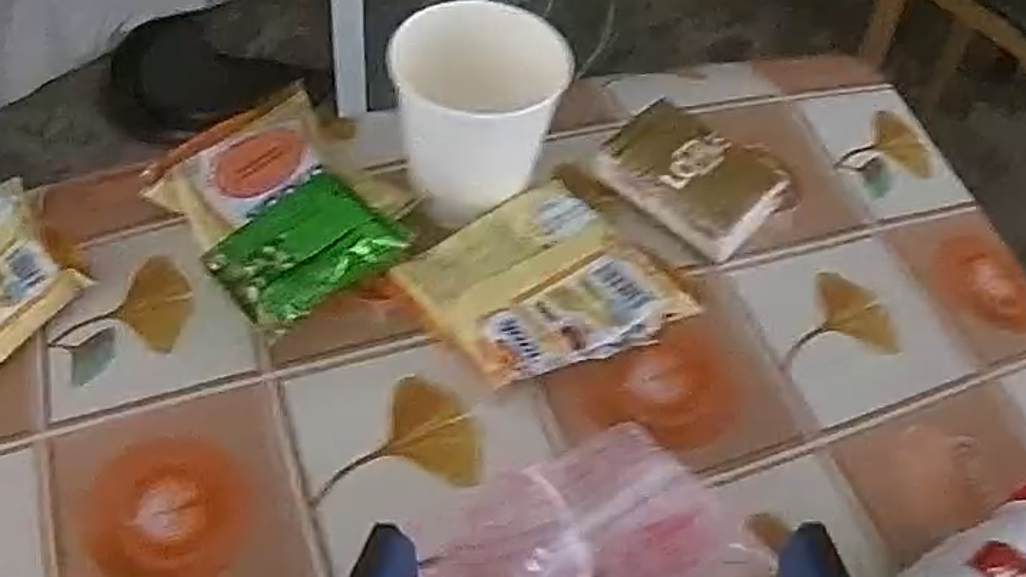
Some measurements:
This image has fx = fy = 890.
The span of the paper cup from edge to edge is 6.8 cm.
The image puts the paper cup at a depth of 36.6 cm.
